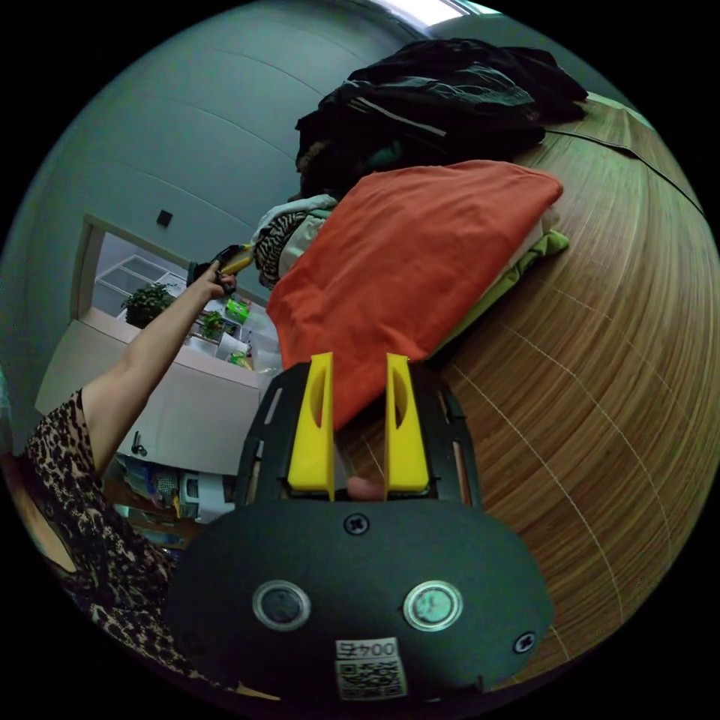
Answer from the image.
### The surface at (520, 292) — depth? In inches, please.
9.2

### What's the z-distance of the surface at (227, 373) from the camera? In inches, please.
93.4

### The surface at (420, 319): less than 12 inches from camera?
yes

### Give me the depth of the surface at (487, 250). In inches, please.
7.6

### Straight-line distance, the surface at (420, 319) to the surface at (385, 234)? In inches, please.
6.6

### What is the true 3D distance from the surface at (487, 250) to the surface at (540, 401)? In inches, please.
7.1

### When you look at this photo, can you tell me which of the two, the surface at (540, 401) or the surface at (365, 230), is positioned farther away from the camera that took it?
surface at (365, 230)

